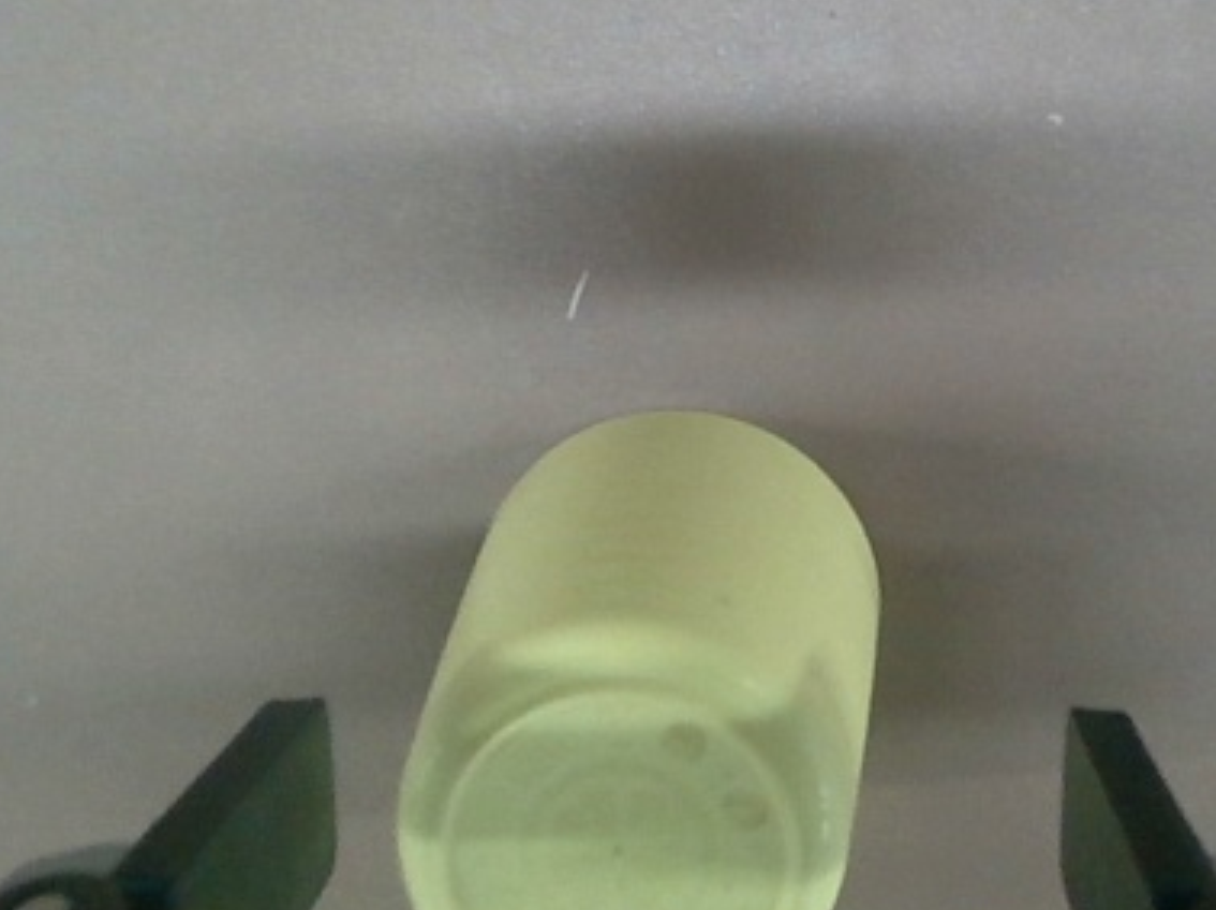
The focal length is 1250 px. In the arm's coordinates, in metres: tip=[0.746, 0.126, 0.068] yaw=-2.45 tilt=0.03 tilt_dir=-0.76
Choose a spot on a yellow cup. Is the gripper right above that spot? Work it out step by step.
Yellow cup: pixel (651, 763)
Going straight down, the gripper lands at: (711, 737)
Error right in the picture: about -0.006 m
Error up in the picture: about 0.005 m, ignoring height (the point only appears below the landing spot because of the viewpoint)
Picture right, in the arm's axes = (cos(yaw), sin(yaw)) = (cos(-2.45), sin(-2.45)) = (-0.770, -0.638)
Picture up, in the arm's axes = (-sin(yaw), cos(yaw)) = (0.638, -0.770)
Move = error right * picture right + error up * picture up = -0.006 * (-0.770, -0.638) + 0.005 * (0.638, -0.770) = (0.008, 0.000) m
Goal = tip + move = (0.746, 0.126) + (0.008, 0.000) = (0.754, 0.126) m
Distance to move = sqrt(0.008^2 + 0.000^2) = 0.008 m
Lined up (within 0.02 m)? 0.008 < 0.02, so yes
